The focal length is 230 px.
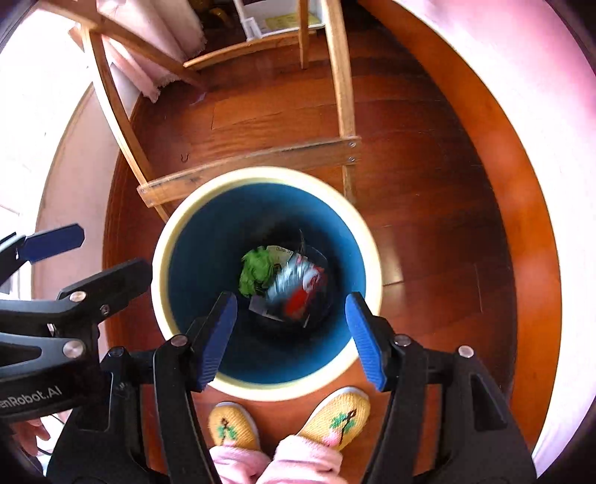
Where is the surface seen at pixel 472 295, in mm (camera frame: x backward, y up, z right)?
(-400, -147, 420)

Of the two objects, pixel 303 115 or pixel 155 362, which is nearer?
pixel 155 362

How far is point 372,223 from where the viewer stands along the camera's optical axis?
0.475 metres

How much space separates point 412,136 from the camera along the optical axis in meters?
0.519

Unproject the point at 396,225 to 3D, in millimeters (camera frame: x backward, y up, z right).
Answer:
(-469, 15, 226)

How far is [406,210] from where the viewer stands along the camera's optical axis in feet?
1.557

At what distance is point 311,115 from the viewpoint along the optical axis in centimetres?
57.3

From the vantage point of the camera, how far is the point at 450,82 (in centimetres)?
31.8

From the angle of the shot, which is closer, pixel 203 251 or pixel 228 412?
pixel 203 251

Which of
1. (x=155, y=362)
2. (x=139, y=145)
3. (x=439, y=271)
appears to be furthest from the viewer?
(x=439, y=271)

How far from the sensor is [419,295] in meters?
0.425

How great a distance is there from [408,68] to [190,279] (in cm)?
91.5

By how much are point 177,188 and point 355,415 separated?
546mm

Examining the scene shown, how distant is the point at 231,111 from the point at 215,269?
1.688ft

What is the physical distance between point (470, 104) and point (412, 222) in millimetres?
295

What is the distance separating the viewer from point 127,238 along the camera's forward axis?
0.549 meters

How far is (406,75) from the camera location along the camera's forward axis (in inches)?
23.00
